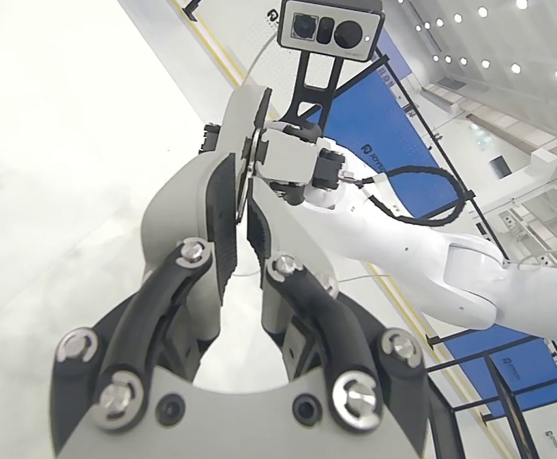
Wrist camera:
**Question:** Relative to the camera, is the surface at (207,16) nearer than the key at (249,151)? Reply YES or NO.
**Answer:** NO

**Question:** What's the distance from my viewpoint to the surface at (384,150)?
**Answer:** approx. 10 ft

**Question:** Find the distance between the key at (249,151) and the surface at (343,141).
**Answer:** approx. 10 ft

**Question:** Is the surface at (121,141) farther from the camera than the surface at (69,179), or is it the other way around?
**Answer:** the surface at (121,141)

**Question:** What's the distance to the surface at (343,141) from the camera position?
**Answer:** approx. 10 ft

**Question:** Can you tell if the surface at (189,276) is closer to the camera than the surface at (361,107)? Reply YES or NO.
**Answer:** YES

